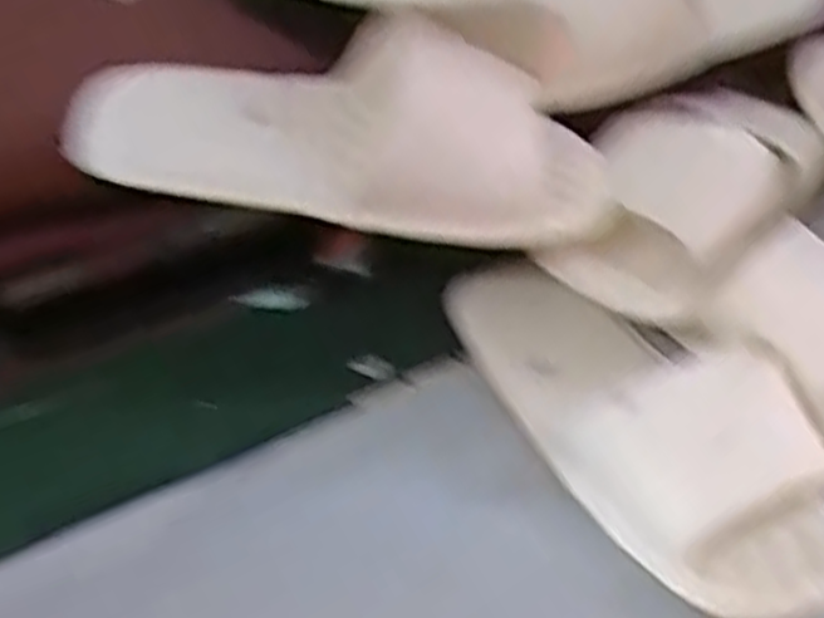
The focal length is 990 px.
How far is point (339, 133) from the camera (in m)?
0.411
